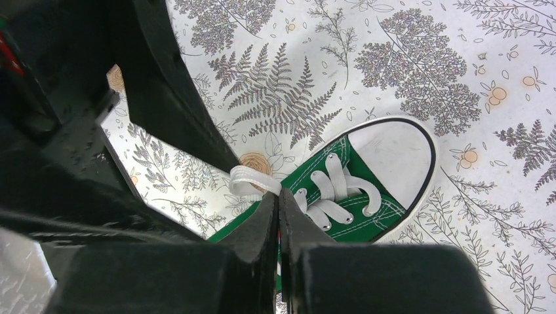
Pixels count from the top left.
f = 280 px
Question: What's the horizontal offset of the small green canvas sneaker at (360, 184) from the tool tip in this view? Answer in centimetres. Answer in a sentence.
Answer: The off-center distance of the small green canvas sneaker at (360, 184) from the gripper centerline is 5.8 centimetres to the right.

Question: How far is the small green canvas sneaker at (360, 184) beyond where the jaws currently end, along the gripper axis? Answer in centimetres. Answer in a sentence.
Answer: The along-axis distance from the fingertips to the small green canvas sneaker at (360, 184) works out to 3.6 centimetres.

